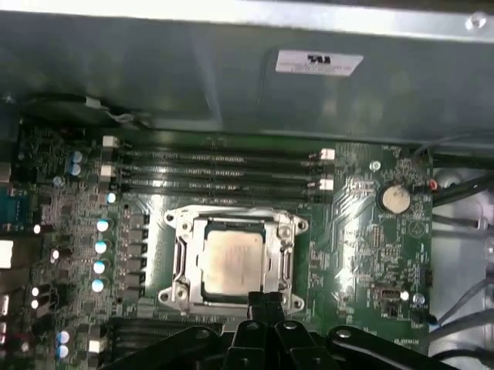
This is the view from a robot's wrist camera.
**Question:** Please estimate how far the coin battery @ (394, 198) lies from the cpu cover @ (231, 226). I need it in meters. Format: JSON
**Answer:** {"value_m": 0.118}

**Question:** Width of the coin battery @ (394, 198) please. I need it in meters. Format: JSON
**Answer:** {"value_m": 0.024}

